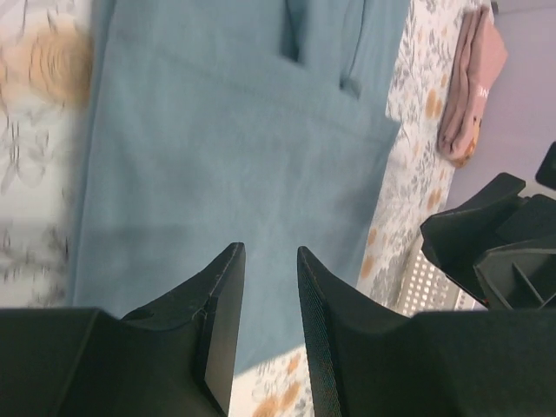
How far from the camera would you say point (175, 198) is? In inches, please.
6.8in
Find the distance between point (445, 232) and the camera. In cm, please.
25.4cm
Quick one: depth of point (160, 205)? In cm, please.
17.0cm
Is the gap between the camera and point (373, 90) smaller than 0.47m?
yes
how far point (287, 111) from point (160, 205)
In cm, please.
9.1cm
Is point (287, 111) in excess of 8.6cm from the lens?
yes
